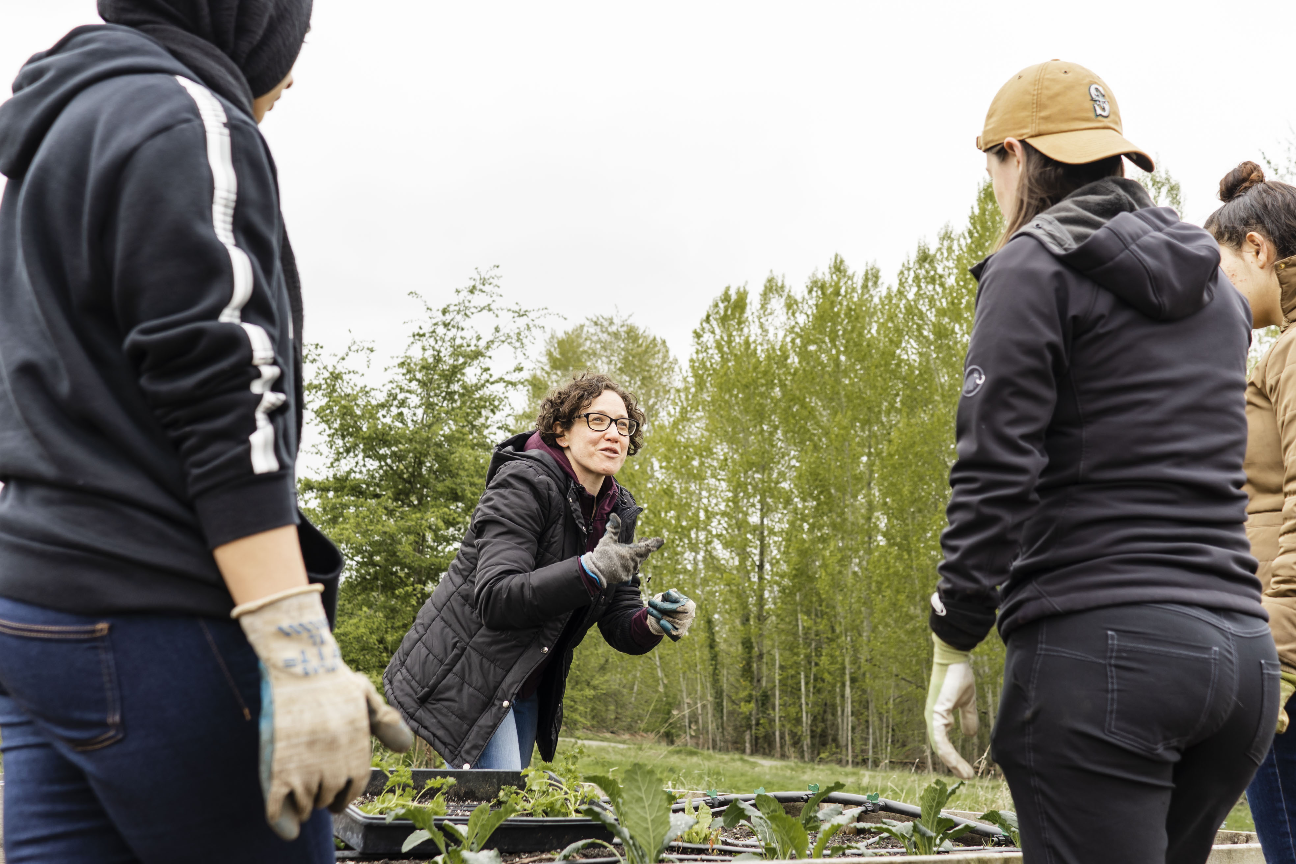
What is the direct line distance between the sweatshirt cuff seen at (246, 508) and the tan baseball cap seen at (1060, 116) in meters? Roughly 1.23 meters
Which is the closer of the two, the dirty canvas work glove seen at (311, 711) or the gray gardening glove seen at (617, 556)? The dirty canvas work glove
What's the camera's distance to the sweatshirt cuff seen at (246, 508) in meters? Roughly 1.40 meters
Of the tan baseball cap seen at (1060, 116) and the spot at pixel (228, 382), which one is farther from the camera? The tan baseball cap seen at (1060, 116)
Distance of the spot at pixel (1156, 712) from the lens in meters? Roughly 1.65 meters
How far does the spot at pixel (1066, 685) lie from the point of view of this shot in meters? Roughly 1.69 meters
